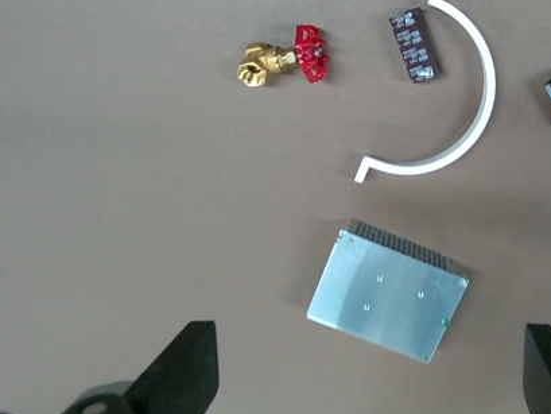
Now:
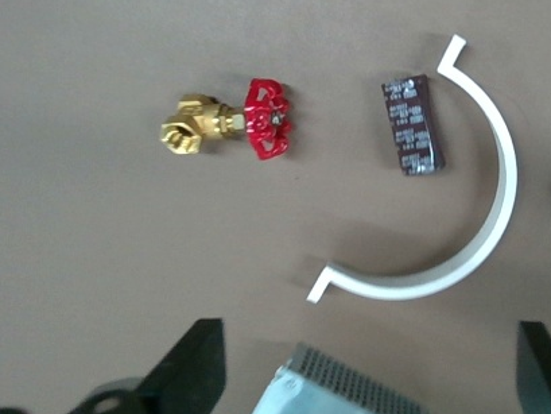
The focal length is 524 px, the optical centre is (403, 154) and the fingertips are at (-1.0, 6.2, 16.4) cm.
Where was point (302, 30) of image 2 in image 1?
out of view
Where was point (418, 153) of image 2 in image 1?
[421, 65]
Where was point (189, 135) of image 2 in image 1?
[257, 72]
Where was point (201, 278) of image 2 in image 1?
[276, 179]
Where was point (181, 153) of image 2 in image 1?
[253, 85]
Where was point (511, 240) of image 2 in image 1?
[497, 123]
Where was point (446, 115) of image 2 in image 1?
[439, 35]
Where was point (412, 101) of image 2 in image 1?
[412, 27]
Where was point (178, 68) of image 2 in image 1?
[240, 26]
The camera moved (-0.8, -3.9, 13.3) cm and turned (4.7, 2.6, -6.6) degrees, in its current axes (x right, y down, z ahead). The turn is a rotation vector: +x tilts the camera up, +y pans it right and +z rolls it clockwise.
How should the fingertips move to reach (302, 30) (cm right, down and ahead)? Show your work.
Same point in image 1: out of view, so can't triangulate
Depth ≈ 34.7 cm
Right of the camera = (x - centre x) × depth / focal length = (302 - 403) × 34.7 / 524 = -6.7 cm
Down from the camera = (y - centre y) × depth / focal length = (30 - 154) × 34.7 / 524 = -8.2 cm
From the fingertips = (right, down, depth) - fingertips = (-6.7, -8.2, 34.7) - (-1.0, 6.2, 16.4) = (-5.7, -14.4, 18.3) cm
Between the fingers? no
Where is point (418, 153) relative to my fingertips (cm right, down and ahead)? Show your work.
Same point in image 1: (421, 65)
Lens distortion: small
With the camera's turn undone = (421, 65) rotated by (-4.7, -2.6, 6.6) degrees = (405, 110)
Shift in y = 110 - 153 = -43 px
Pixels from centre = 110 - 154 = -44 px
Depth = (focal length × move down - pixels from centre × move ahead) / shift = (524 × (-3.9) - (-44) × 13.3) / (-43) = (-2043.6 - (-585.2)) / (-43) = -1458.4 / (-43) = 33.9 cm
Right of the camera = (x - centre x) × depth / focal length = (418 - 403) × 33.9 / 524 = 1.0 cm
Down from the camera = (y - centre y) × depth / focal length = (153 - 154) × 33.9 / 524 = -0.1 cm
From the fingertips = (right, down, depth) - fingertips = (1.0, -0.1, 33.9) - (-1.0, 6.2, 16.4) = (2.0, -6.3, 17.5) cm
Between the fingers? no
